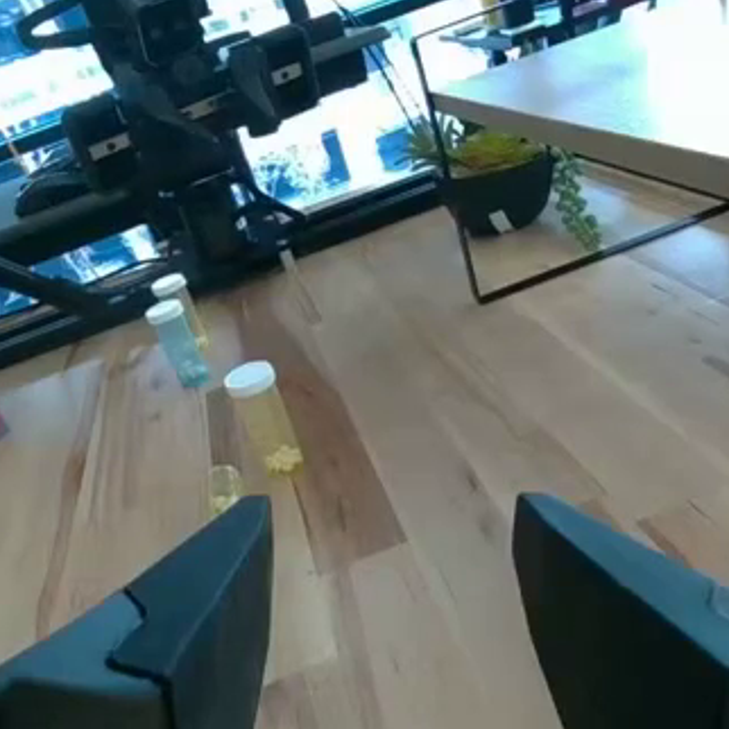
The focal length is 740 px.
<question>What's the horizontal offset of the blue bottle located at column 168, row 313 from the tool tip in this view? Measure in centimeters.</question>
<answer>Left: 13.3 centimeters</answer>
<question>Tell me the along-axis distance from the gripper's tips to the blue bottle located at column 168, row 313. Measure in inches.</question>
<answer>16.6 inches</answer>
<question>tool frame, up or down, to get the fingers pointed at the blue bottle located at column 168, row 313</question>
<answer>Down</answer>
